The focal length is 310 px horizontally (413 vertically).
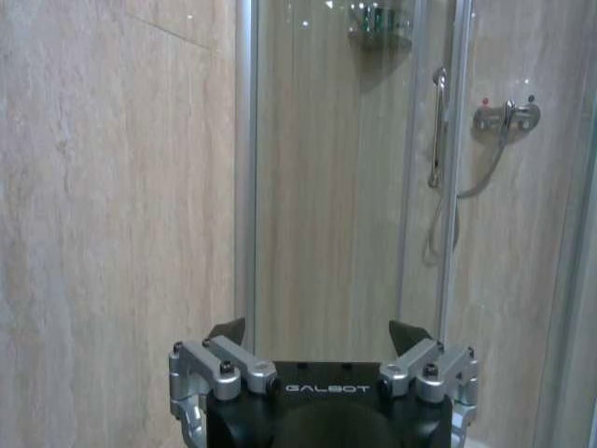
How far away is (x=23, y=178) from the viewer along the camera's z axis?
0.41 m

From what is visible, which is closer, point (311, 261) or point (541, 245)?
point (311, 261)

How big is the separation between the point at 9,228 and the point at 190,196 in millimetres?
281

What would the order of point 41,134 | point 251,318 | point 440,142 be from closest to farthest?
1. point 41,134
2. point 440,142
3. point 251,318

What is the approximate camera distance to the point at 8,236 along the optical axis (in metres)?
0.40

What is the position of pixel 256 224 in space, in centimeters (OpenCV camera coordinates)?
(-11.4, -0.2, 75.0)

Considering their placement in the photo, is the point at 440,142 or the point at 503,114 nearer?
the point at 440,142

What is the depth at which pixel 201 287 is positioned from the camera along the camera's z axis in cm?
67.3

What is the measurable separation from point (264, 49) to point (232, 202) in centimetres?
28.4

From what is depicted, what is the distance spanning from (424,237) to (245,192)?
402mm

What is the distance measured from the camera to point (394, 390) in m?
0.14

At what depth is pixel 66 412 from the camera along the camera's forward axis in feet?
1.55

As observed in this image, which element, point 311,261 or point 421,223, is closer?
point 421,223

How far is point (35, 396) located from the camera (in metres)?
0.44

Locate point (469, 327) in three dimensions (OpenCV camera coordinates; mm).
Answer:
(681, 311, 1226)

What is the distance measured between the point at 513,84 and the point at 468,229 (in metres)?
0.42

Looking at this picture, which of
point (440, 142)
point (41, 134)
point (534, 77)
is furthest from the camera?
point (534, 77)

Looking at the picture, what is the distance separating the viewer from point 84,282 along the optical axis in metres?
0.48

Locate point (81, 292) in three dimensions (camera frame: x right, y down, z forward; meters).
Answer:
(-0.348, 0.080, 0.475)

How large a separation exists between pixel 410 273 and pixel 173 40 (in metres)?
0.56

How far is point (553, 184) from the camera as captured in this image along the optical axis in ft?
3.48

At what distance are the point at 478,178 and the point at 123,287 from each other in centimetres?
120.4

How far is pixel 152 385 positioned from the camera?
0.59m
